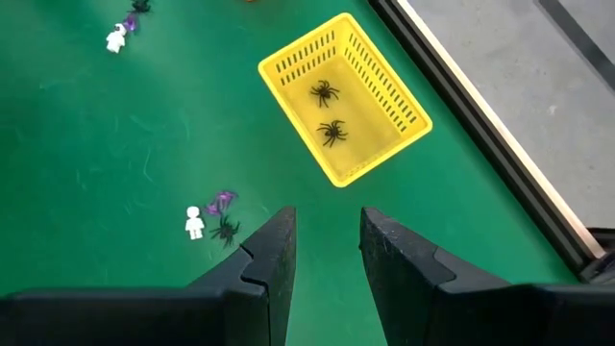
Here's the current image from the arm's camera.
In gripper-forward terms, how far away is the spider at x=323, y=90 from the tips?
278 mm
Estimate the distance between the fingertips and the yellow basket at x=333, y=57.
300 mm
